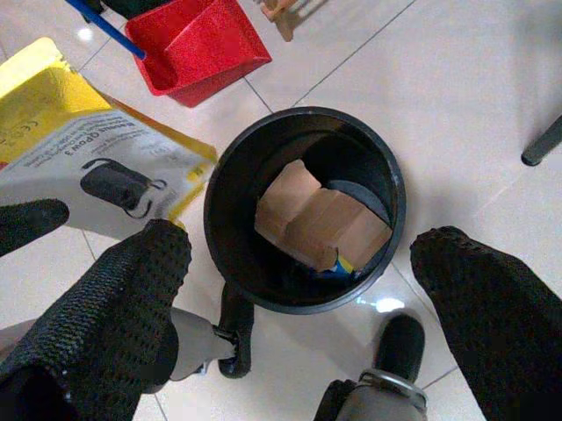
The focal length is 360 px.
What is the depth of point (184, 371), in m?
0.43
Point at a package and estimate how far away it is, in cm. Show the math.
Pixel: (317, 224)
Opposite edges: (268, 188), (369, 260)
Apparent size = sqrt((369 - 268)^2 + (260 - 188)^2) = 124 px
Real size ≈ 20.4 cm
Distance from the camera = focal length * real size / apparent size = 360 * 20.4 / 124 = 59.2 cm
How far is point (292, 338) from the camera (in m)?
0.63
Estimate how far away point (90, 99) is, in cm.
18.6
